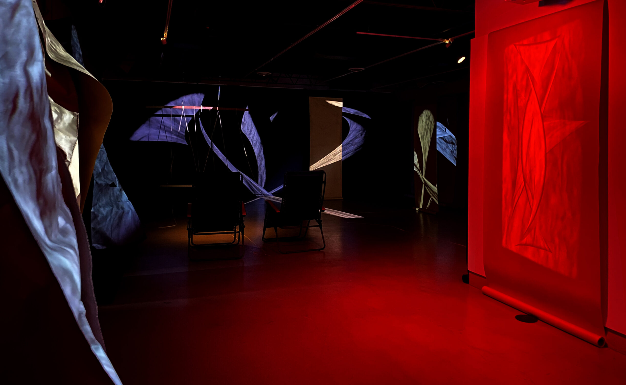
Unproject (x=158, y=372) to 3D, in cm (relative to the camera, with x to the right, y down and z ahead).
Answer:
(-85, 99, 234)

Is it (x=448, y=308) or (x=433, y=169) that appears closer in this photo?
(x=448, y=308)

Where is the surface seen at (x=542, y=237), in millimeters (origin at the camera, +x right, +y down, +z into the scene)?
(1657, 324, 3090)

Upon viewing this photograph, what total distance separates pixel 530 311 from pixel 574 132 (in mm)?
1342

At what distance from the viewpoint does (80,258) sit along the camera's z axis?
698 mm

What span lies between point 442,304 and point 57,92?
321 cm

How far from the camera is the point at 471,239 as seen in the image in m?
4.02

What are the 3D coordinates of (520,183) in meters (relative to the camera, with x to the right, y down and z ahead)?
(1.60, -0.07, 3.29)

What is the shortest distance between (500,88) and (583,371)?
7.00ft

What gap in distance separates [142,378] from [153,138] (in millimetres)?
8091

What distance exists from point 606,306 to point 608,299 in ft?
0.17

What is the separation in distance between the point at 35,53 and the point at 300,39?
7.13 meters

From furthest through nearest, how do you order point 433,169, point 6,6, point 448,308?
point 433,169 → point 448,308 → point 6,6

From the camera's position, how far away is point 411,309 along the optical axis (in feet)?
10.9

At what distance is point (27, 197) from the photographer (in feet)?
1.89

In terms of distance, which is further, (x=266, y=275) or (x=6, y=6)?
(x=266, y=275)

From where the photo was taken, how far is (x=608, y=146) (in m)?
2.64

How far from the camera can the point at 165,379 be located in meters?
2.27

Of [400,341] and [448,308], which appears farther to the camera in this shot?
[448,308]

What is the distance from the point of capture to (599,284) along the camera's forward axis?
267cm

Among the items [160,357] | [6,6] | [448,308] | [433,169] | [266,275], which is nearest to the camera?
[6,6]

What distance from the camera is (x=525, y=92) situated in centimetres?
320

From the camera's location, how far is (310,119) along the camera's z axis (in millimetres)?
10633
